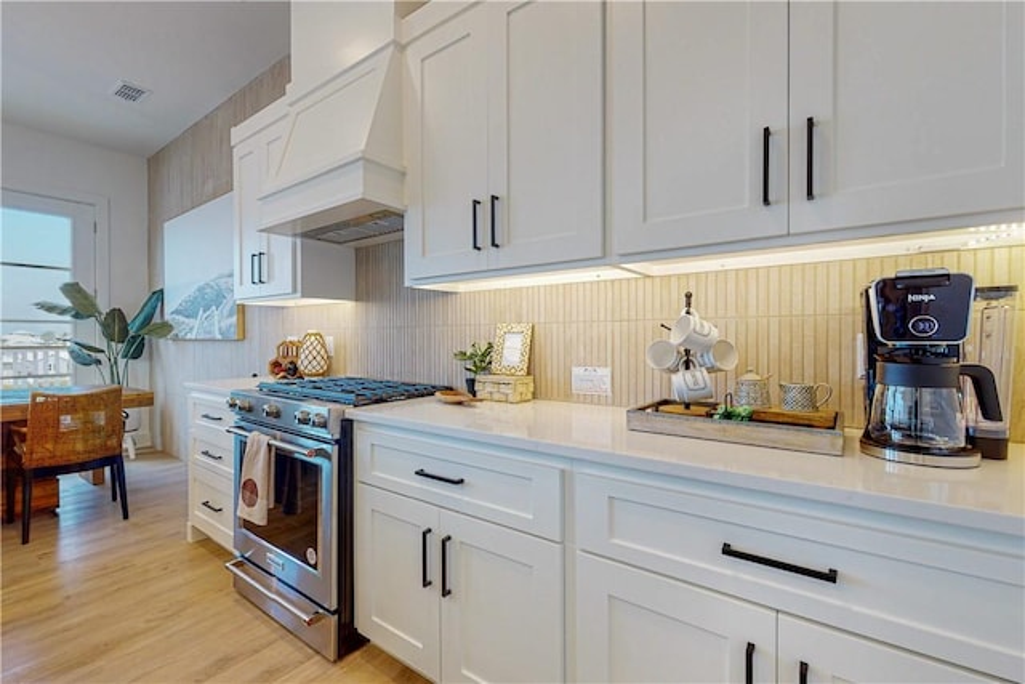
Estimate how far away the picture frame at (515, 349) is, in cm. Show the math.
Edge pixels: (513, 323), (513, 376)
Real size ~ 21.8 cm
Apparent size = 376 - 323 = 53 px
Focal length ~ 460 px
Distance from the camera = focal length * real size / apparent size = 460 * 21.8 / 53 = 189.2 cm
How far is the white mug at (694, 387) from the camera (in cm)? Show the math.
Edge pixels: (670, 385), (713, 385)
Real size ~ 12.3 cm
Apparent size = 713 - 670 = 43 px
Distance from the camera = focal length * real size / apparent size = 460 * 12.3 / 43 = 131.6 cm
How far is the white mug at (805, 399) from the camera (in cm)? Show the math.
Edge pixels: (780, 396), (831, 396)
Real size ~ 13.3 cm
Apparent size = 831 - 780 = 51 px
Distance from the camera = focal length * real size / apparent size = 460 * 13.3 / 51 = 120.0 cm
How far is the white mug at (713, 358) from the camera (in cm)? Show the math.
Edge pixels: (693, 355), (738, 355)
Real size ~ 13.0 cm
Apparent size = 738 - 693 = 45 px
Distance from the camera = focal length * real size / apparent size = 460 * 13.0 / 45 = 132.9 cm
